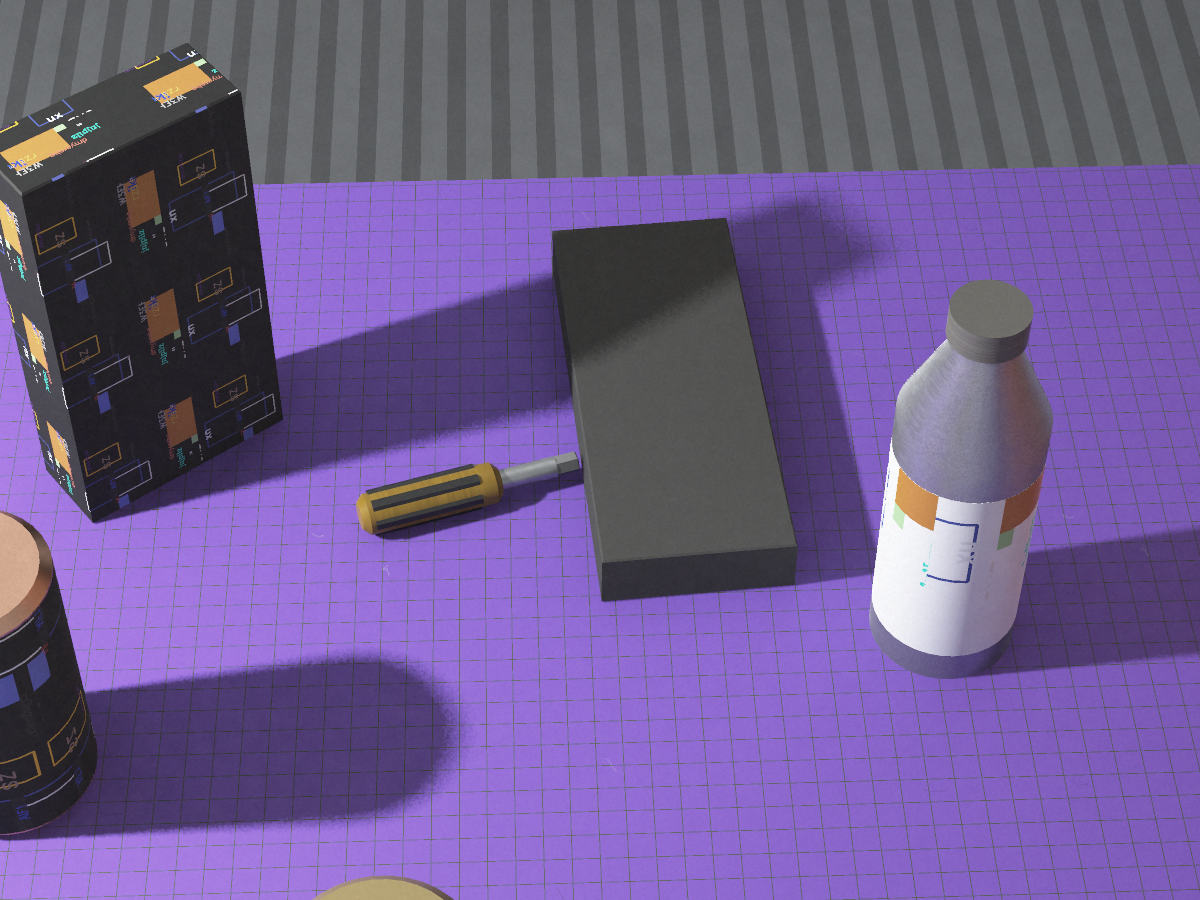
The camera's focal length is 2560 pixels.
Of the box at pixel (670, 412) and the bottle at pixel (962, 490), the lower depth value goes to the bottle.
In this image, the depth of the screwdriver at pixel (451, 492) is roughly 42 inches.
The distance of the screwdriver at pixel (451, 492) from the bottle at pixel (962, 490) is about 9 inches.
The distance from the camera to point (193, 380) is 42 inches.
Seen from the camera, point (467, 510) lies at a depth of 43 inches.
